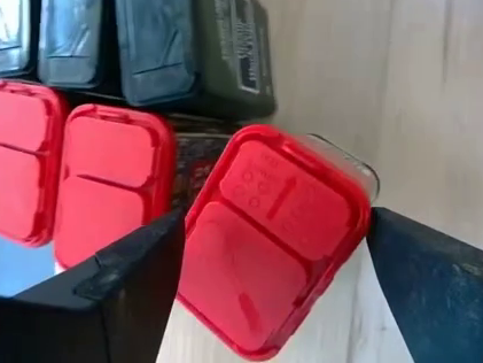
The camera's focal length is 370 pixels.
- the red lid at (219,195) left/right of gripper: left
